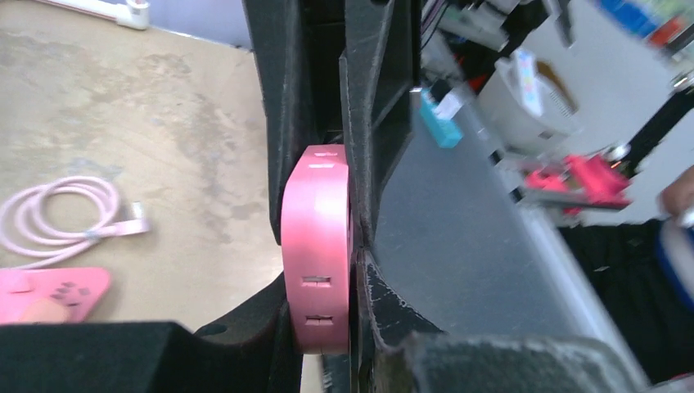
**Question:** The pink socket block at (317, 231): how long in millimetres?
**Answer:** 64mm

**Question:** Please work out how wide the pink socket block at (317, 231) is. Measure in millimetres.
**Answer:** 18mm

**Question:** Can you tell how far the pink triangular socket strip at (51, 291) is from the camera in millimetres?
**Answer:** 316mm

